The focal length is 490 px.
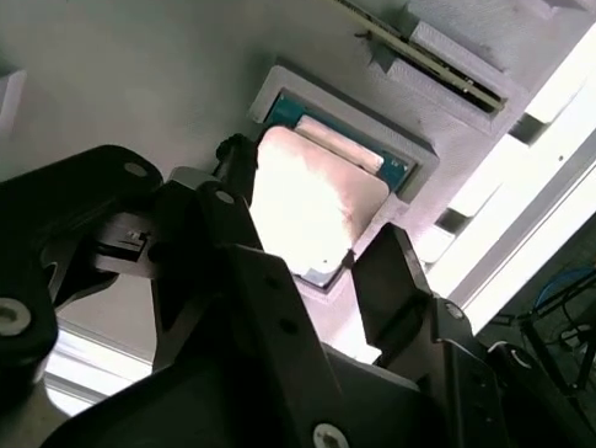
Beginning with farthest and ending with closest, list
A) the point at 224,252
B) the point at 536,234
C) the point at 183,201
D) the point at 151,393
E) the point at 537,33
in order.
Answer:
the point at 536,234
the point at 537,33
the point at 183,201
the point at 224,252
the point at 151,393

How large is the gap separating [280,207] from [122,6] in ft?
0.247

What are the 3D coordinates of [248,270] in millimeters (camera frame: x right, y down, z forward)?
(-9, 9, 90)

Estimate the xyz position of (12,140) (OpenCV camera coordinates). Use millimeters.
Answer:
(-96, -28, 161)

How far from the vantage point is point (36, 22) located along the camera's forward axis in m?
0.143

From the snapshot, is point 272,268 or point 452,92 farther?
point 452,92

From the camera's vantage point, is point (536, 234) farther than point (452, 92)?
Yes

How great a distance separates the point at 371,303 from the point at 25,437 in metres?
0.107

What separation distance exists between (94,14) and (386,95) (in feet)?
0.297

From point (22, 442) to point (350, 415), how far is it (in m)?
0.045

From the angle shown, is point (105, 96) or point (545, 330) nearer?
point (105, 96)

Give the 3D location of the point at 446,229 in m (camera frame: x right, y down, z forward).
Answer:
(0.055, 0.002, 0.183)

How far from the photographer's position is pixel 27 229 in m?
0.079

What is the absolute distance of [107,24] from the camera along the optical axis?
0.470 ft

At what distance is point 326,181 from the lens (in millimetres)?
150

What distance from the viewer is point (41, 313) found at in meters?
0.067

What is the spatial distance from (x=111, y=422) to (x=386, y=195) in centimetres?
11.0

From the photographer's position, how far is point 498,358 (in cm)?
11.1

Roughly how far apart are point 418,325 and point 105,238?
0.255 feet

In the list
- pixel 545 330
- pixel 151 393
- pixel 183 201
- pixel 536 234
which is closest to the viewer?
pixel 151 393

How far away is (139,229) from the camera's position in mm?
109

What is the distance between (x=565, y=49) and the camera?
145 millimetres

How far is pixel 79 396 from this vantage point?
9.07 inches
